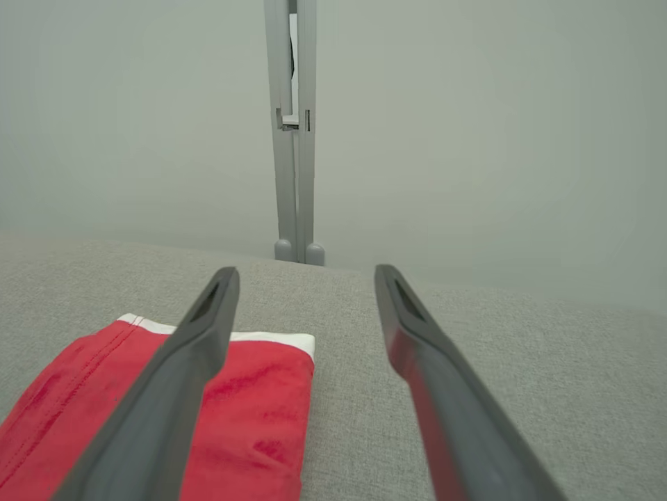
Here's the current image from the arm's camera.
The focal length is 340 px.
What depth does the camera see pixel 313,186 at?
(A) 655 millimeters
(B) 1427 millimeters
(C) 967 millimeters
(A) 655 millimeters
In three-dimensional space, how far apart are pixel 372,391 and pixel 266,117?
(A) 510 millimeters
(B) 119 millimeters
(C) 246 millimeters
(A) 510 millimeters
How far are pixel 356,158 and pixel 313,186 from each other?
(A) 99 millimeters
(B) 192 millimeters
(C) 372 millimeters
(A) 99 millimeters
